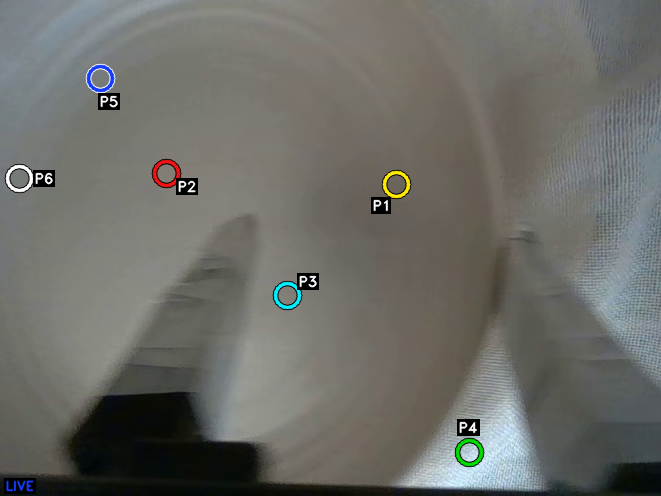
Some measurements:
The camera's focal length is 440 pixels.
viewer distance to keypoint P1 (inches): 5.3
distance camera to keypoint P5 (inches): 6.1
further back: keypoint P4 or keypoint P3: keypoint P3
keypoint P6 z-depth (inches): 6.2
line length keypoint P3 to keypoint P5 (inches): 4.0
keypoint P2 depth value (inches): 6.1
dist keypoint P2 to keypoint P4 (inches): 5.1
